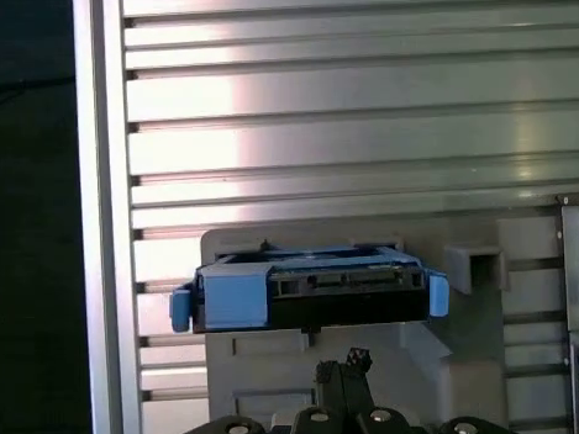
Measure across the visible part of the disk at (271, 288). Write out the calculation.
True span: about 11.2 cm
Opposite edges: (174, 290), (448, 287)
Apparent span = sqrt((448 - 174)^2 + (290 - 287)^2) = 274 px
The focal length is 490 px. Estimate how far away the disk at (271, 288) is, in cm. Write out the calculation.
Depth = focal length * true span / apparent span = 490 * 11.2 / 274 = 20.0 cm
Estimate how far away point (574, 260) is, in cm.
35.2
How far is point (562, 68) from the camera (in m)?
0.37
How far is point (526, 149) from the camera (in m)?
0.37
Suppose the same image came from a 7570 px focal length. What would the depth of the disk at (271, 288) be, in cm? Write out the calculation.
Depth = focal length * true span / apparent span = 7570 * 11.2 / 274 = 309.4 cm
